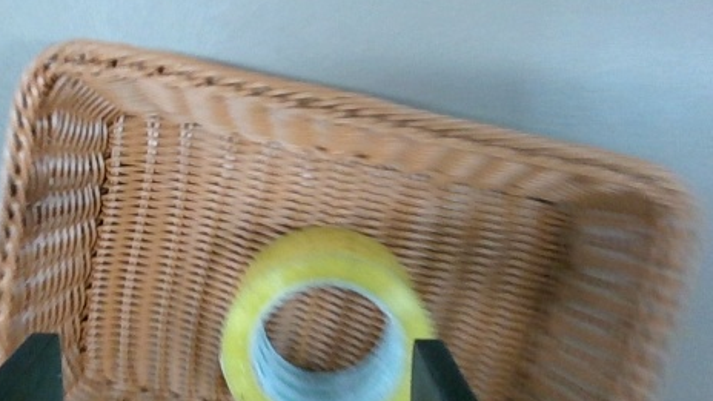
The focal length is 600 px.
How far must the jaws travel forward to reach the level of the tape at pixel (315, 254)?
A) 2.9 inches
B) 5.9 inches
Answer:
B
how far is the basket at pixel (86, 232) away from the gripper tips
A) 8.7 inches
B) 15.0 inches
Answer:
A
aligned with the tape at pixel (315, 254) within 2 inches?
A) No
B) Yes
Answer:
B
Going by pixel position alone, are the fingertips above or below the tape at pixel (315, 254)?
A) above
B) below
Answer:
B
